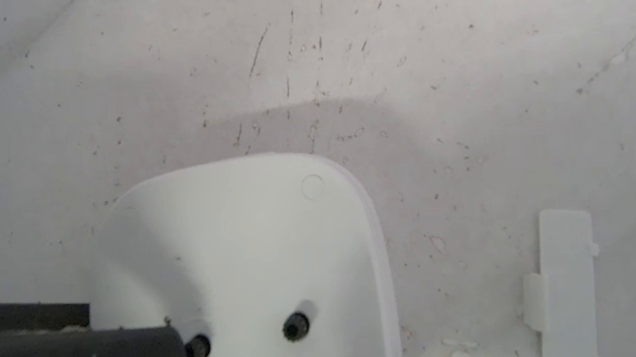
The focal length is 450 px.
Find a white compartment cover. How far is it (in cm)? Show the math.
Pixel: (567, 309)
Opposite edges: (523, 309), (596, 305)
Apparent size = sqrt((596 - 523)**2 + (309 - 305)**2) = 73 px
Actual size ~ 2.4 cm
Depth = focal length * actual size / apparent size = 450 * 2.4 / 73 = 14.8 cm
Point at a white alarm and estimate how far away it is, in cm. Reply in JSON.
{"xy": [247, 246], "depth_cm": 13.2}
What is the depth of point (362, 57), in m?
0.177
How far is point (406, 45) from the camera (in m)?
0.175
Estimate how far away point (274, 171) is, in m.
0.135
